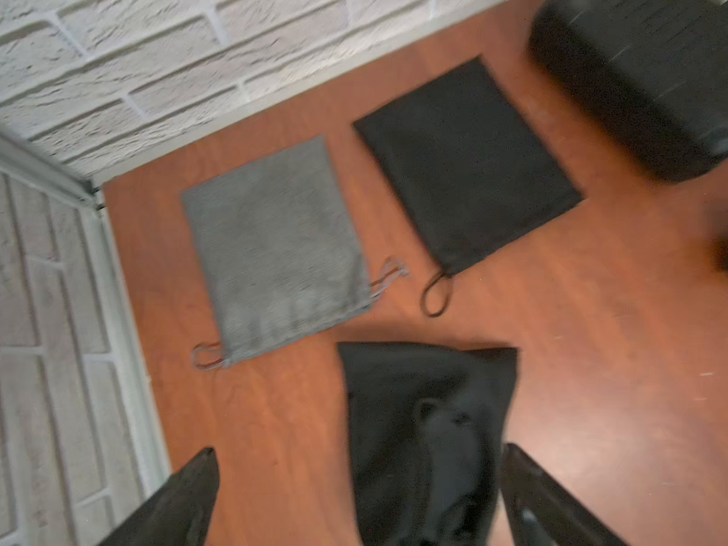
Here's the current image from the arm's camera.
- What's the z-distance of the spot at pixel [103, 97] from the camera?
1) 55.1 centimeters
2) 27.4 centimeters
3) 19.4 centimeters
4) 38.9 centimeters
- 4) 38.9 centimeters
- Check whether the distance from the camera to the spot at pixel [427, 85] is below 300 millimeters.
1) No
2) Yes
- 1) No
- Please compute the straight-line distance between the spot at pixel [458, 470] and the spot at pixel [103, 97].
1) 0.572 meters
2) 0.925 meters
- 1) 0.572 meters
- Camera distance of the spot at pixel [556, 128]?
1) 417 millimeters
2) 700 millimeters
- 1) 417 millimeters
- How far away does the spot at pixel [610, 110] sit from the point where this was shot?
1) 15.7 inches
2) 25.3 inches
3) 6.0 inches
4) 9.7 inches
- 1) 15.7 inches
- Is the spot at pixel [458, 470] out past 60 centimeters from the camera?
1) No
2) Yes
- 1) No
